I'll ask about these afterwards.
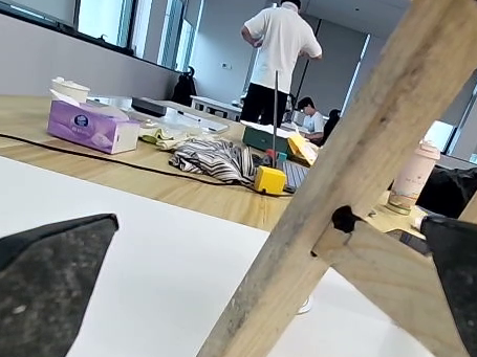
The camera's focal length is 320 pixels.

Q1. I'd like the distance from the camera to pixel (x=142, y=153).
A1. around 0.69 m

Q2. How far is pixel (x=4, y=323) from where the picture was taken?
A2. around 0.06 m

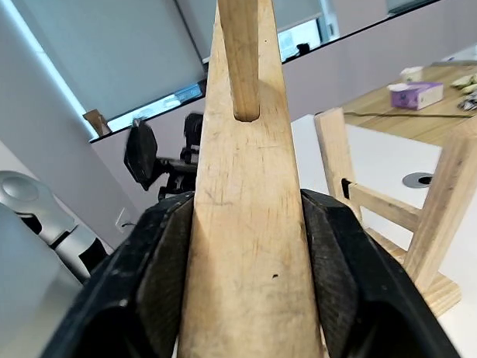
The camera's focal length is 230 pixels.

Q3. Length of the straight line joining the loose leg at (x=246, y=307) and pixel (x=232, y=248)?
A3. around 0.02 m

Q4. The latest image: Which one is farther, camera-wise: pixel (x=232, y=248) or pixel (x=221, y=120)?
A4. pixel (x=221, y=120)

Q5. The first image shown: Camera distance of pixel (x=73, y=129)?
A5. around 0.64 m

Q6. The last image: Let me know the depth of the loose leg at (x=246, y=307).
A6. around 0.07 m

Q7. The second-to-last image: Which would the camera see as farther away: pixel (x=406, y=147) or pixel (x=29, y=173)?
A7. pixel (x=29, y=173)

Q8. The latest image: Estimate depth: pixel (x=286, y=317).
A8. around 0.07 m

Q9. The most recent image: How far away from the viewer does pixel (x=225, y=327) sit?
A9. around 0.07 m

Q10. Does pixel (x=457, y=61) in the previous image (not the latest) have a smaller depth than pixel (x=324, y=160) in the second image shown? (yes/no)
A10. yes

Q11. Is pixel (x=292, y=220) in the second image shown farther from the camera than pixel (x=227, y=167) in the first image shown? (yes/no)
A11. no

